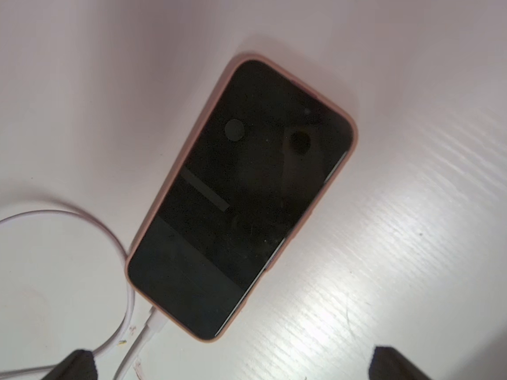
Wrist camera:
Need the phone's length.
15.0 centimetres

Compared to 18 centimetres, is the phone wider?
No

How far is the phone from where the picture was taken?
16.0 centimetres

